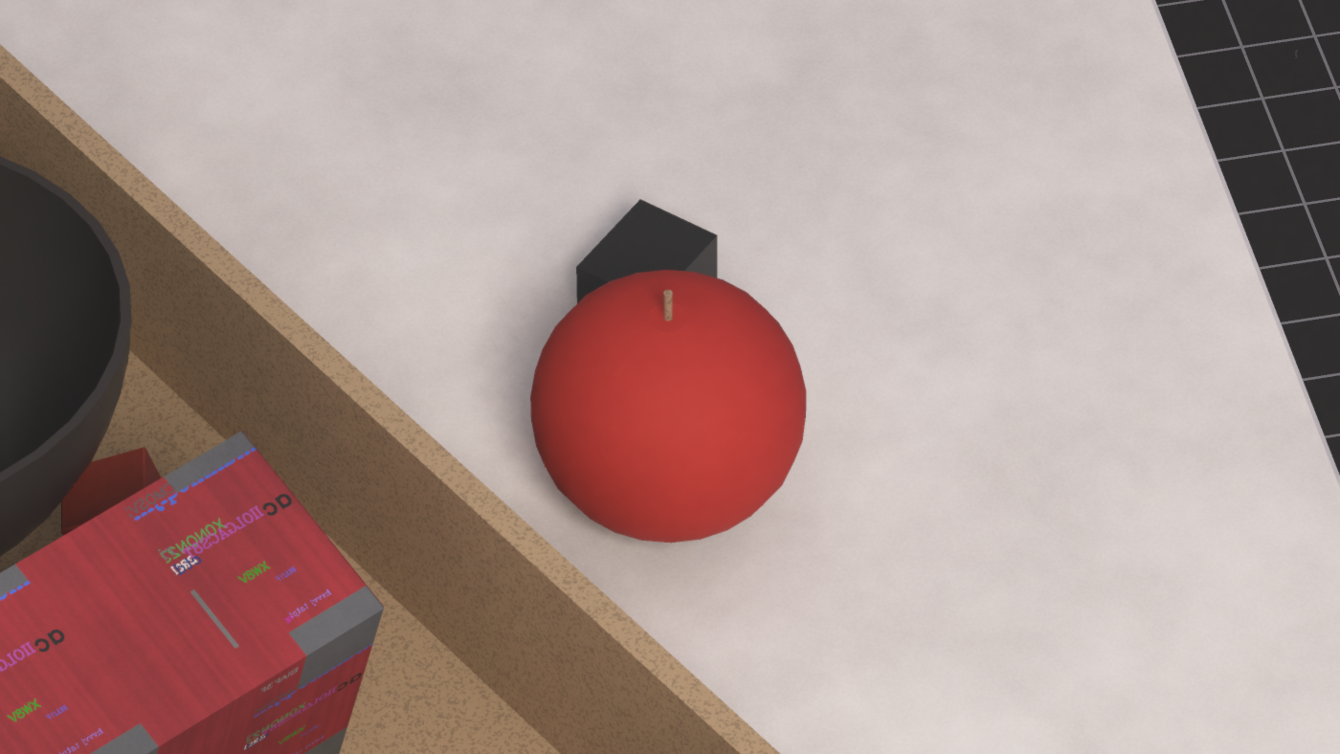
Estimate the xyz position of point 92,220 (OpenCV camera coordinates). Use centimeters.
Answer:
(-16.3, -4.4, 169.4)

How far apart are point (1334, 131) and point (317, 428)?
4.725ft

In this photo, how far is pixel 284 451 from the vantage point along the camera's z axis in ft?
5.725

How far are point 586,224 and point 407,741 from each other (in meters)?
0.214

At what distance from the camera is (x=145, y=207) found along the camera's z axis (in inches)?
68.56

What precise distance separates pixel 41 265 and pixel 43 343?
0.022m

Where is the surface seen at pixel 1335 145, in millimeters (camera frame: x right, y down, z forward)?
(341, -118, 3074)

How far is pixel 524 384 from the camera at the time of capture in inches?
70.70

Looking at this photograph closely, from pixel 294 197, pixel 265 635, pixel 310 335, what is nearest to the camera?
pixel 265 635

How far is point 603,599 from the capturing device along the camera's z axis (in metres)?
1.637

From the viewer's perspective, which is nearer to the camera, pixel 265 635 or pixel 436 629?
pixel 265 635

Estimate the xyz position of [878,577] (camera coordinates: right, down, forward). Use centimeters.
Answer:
(6.0, 5.8, 174.2)

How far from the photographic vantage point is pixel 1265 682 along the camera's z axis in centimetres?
171.5

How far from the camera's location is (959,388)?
1794 mm

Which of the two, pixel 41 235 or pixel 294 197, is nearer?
pixel 41 235

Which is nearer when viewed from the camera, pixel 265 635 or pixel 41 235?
pixel 265 635

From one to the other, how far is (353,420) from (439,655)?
0.075 meters

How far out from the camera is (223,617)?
1.602 m

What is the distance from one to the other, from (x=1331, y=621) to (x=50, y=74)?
17.67 inches

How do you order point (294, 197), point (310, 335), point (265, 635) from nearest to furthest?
1. point (265, 635)
2. point (310, 335)
3. point (294, 197)

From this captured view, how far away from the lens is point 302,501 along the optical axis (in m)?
1.753

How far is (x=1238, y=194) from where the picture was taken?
305.0 cm
